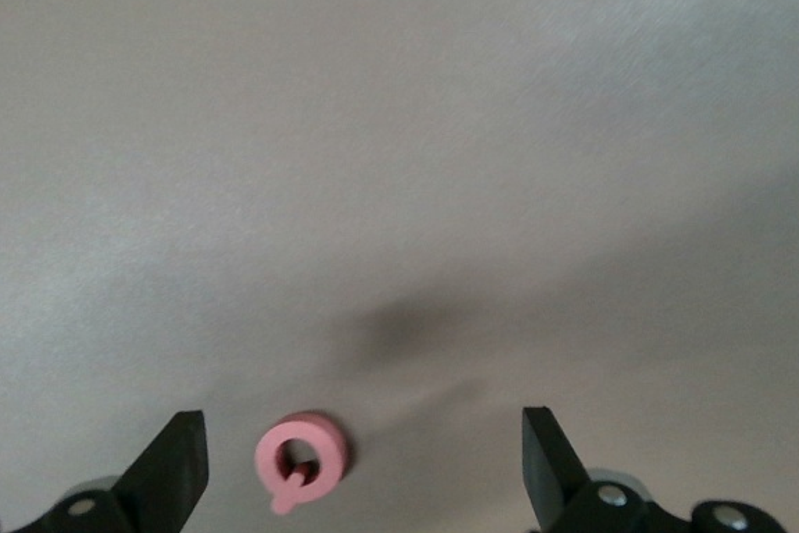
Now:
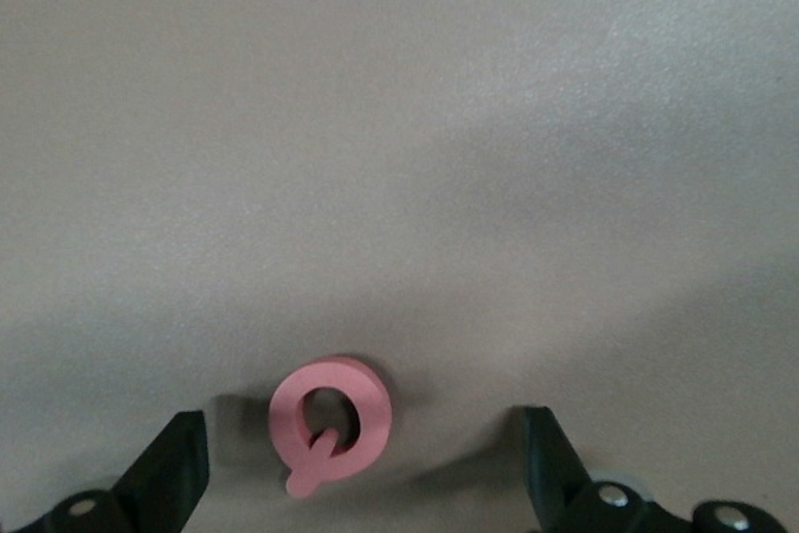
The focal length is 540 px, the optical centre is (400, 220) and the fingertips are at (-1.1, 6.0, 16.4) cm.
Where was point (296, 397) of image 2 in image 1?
[274, 445]
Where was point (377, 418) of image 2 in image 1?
[333, 460]
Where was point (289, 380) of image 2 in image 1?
[269, 434]
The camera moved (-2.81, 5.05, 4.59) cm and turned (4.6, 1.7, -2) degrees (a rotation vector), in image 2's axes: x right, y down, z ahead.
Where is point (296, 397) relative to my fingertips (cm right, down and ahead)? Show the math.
In image 1: (274, 445)
Lens distortion: small
With the camera's turn undone = (274, 445) rotated by (-4.6, -1.7, 2) degrees = (243, 495)
Disparity in y = 495 − 397 = 98 px
Pixels from centre = 495 − 220 = 275 px
Depth = (focal length × move down − pixels from centre × move ahead) ÷ disparity = (540 × 5.05 − 275 × 4.59) ÷ 98 = (2727 − 1262.25) ÷ 98 = 1464.75 ÷ 98 = 14.9 cm
Right of the camera = (x − centre x) × depth ÷ focal length = (296 − 400) × 14.9 ÷ 540 = -2.9 cm
Down from the camera = (y − centre y) × depth ÷ focal length = (397 − 220) × 14.9 ÷ 540 = 4.9 cm
Offset = (right, down, depth) − fingertips = (-2.9, 4.9, 14.9) − (-1.1, 6.0, 16.4) = (-1.8, -1.1, -1.5) cm
Would the fingertips close on that exact spot? maybe
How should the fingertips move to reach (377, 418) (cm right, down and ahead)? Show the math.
In image 1: (333, 460)
Lens distortion: small
With the camera's turn undone = (333, 460) rotated by (-4.6, -1.7, 2) degrees = (304, 512)
Disparity in y = 512 − 418 = 94 px
Pixels from centre = 512 − 220 = 292 px
Depth = (focal length × move down − pixels from centre × move ahead) ÷ disparity = (540 × 5.05 − 292 × 4.59) ÷ 94 = (2727 − 1340.28) ÷ 94 = 1386.72 ÷ 94 = 14.8 cm
Right of the camera = (x − centre x) × depth ÷ focal length = (377 − 400) × 14.8 ÷ 540 = -0.6 cm
Down from the camera = (y − centre y) × depth ÷ focal length = (418 − 220) × 14.8 ÷ 540 = 5.4 cm
Offset = (right, down, depth) − fingertips = (-0.6, 5.4, 14.8) − (-1.1, 6.0, 16.4) = (0.5, -0.6, -1.6) cm
Would the fingertips close on that exact spot? yes
